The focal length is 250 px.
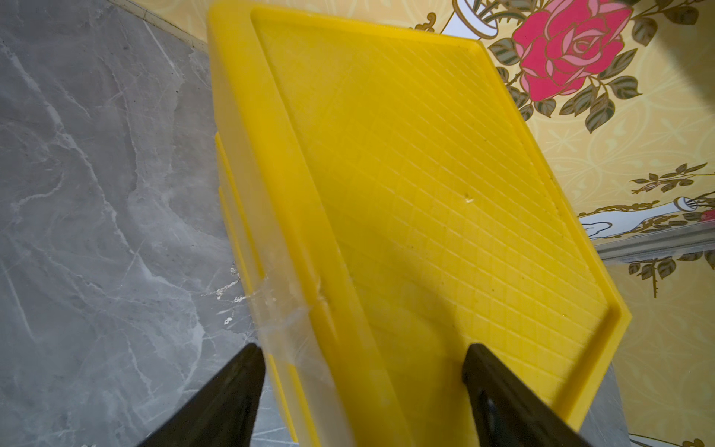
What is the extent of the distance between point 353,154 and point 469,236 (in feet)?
0.22

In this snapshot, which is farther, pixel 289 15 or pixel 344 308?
pixel 289 15

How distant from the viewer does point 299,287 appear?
0.08 metres

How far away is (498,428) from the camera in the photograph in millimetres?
74

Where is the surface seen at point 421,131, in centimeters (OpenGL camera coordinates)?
(3.4, 4.4, -13.6)

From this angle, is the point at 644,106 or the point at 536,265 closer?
the point at 536,265

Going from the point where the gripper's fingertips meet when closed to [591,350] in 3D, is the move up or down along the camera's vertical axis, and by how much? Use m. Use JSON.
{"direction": "down", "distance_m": 0.018}

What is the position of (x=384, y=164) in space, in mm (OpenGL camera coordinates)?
(12, 23, -116)

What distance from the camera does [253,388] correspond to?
0.277ft

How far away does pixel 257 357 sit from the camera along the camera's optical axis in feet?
0.30

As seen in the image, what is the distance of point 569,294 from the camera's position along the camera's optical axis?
143 mm

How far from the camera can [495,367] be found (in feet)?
0.25

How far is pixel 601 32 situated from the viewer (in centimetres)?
27.7

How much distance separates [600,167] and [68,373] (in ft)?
2.37

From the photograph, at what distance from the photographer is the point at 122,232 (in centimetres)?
23.7

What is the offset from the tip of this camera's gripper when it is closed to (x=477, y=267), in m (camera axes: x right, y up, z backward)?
(0.056, 0.028, -0.022)

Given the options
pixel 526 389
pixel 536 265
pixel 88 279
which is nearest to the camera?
pixel 526 389

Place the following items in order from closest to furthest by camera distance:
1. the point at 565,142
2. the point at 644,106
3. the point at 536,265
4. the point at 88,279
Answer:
the point at 536,265 → the point at 88,279 → the point at 644,106 → the point at 565,142

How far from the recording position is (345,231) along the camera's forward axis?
0.311 feet

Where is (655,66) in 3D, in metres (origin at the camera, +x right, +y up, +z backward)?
(0.353, 0.168, -0.297)

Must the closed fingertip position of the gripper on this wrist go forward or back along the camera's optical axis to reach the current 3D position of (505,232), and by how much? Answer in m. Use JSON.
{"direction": "forward", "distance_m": 0.041}

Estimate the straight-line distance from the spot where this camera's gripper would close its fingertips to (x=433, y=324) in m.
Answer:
0.03

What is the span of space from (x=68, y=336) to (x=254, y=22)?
270 millimetres

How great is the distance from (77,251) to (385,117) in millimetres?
286

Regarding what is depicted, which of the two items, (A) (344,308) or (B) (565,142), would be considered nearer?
(A) (344,308)

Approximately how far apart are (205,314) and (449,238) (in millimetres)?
246

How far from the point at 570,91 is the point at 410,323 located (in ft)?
1.34
